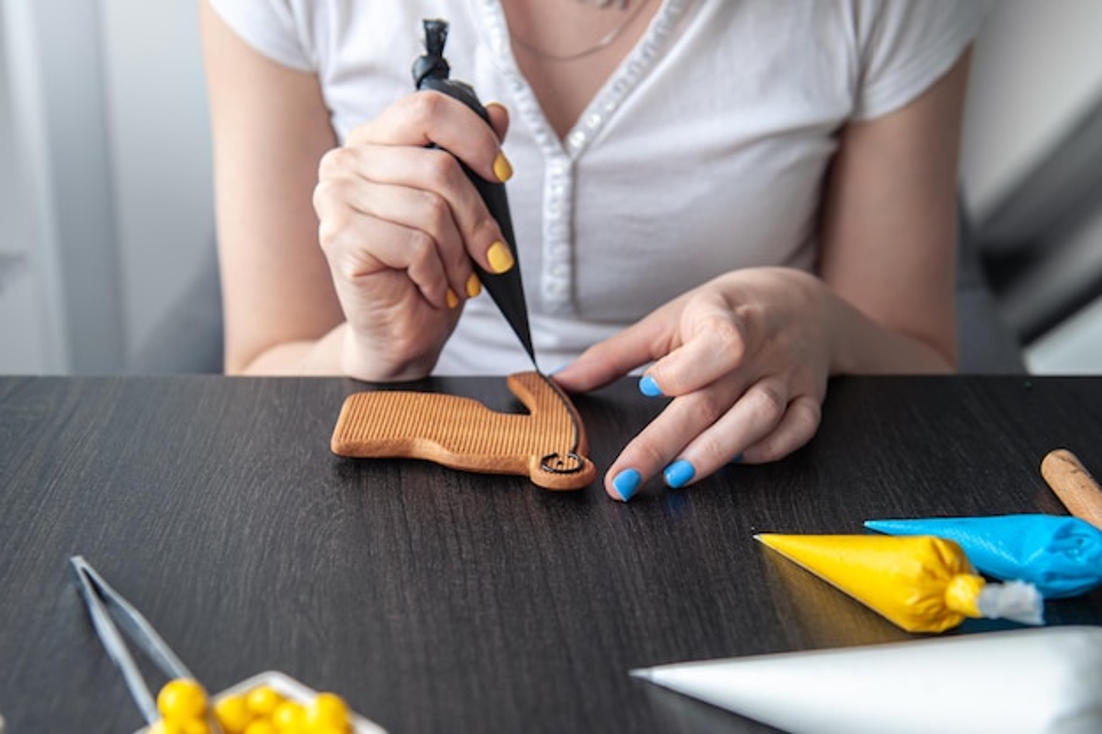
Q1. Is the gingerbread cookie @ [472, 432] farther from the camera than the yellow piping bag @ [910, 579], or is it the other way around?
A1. gingerbread cookie

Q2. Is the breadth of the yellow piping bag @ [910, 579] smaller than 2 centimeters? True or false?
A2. false

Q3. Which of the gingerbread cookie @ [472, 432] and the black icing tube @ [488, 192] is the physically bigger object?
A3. black icing tube

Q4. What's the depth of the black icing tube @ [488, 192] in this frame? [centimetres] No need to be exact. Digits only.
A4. 93

